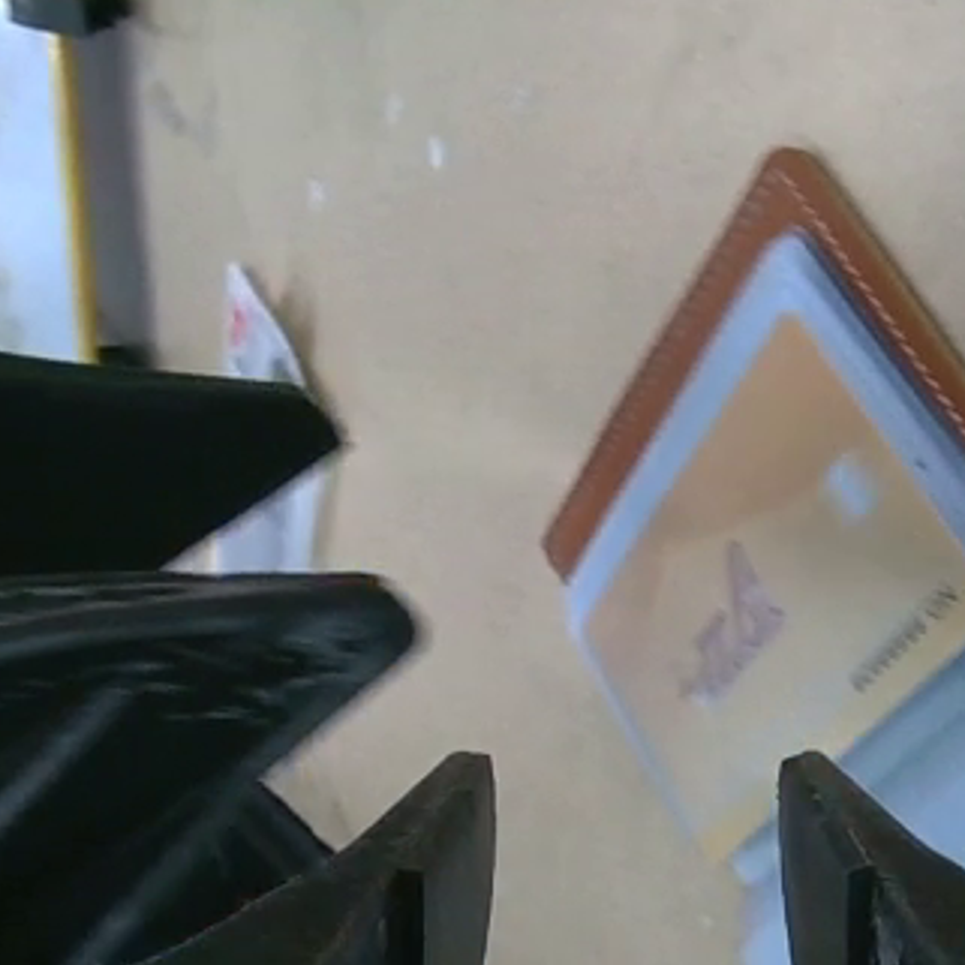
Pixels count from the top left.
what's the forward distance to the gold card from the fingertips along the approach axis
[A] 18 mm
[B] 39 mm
[B] 39 mm
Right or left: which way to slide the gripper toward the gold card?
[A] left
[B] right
[B] right
